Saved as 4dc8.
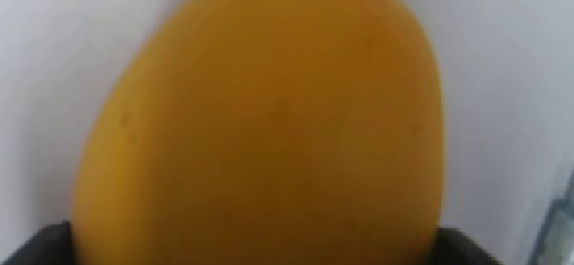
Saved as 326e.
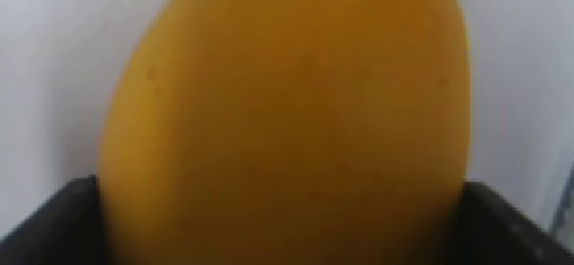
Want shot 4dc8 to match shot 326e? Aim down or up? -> down
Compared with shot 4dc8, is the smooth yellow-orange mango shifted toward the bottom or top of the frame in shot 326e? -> top
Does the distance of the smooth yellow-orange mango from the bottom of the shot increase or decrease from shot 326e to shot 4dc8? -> decrease
